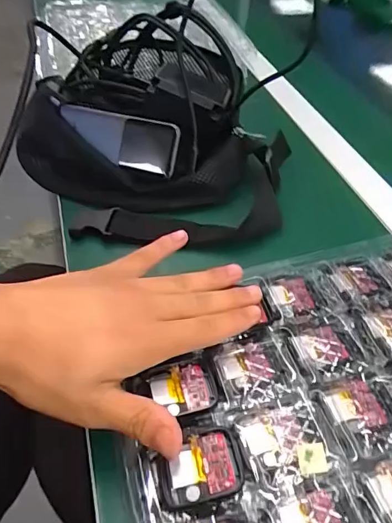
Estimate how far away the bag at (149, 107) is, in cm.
45.9
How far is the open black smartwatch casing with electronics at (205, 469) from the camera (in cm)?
24.0
